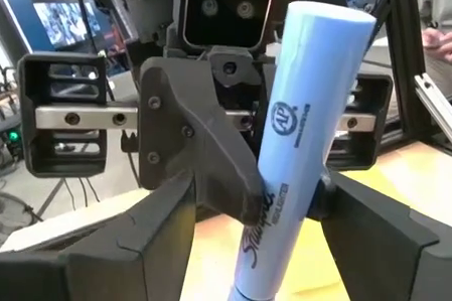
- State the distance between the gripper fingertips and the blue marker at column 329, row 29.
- roughly 5.9 cm
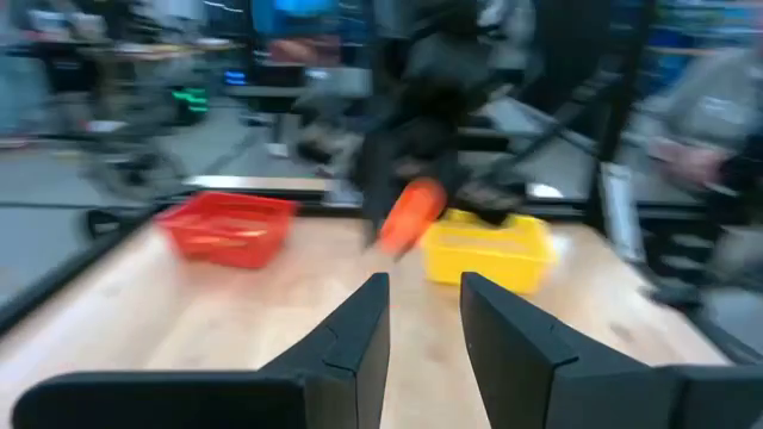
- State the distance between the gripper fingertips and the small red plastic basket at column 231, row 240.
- roughly 43.0 cm
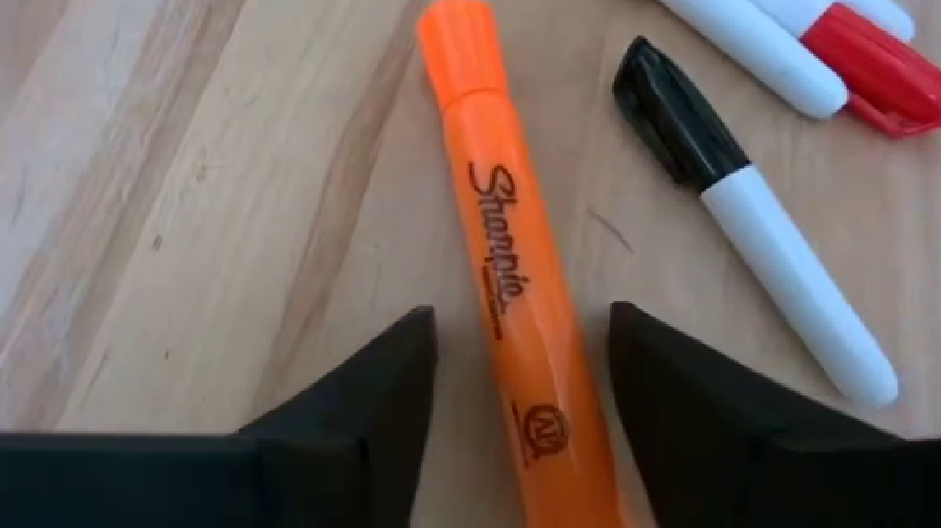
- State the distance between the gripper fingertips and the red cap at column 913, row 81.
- roughly 8.8 cm
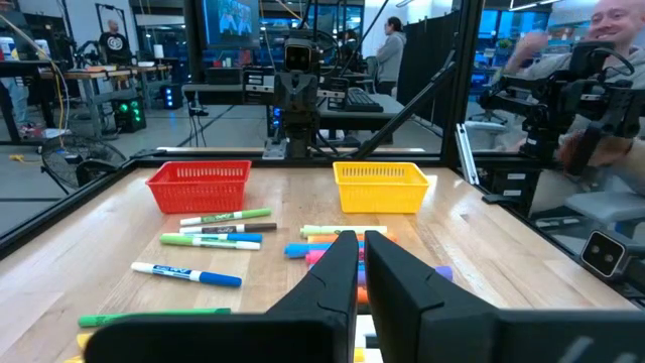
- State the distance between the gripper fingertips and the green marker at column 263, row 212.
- roughly 42.3 cm
